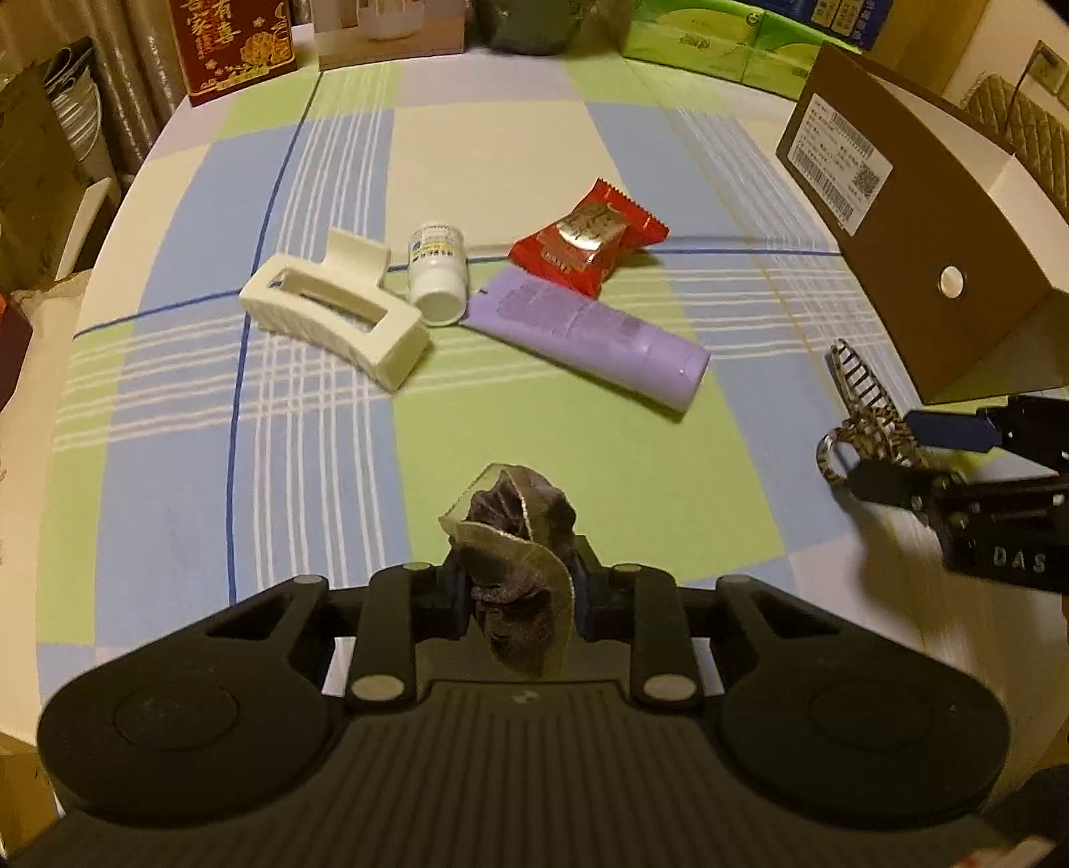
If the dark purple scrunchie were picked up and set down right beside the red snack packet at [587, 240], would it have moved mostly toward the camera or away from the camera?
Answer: Away from the camera
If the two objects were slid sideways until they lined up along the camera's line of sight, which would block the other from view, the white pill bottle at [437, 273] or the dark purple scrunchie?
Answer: The dark purple scrunchie
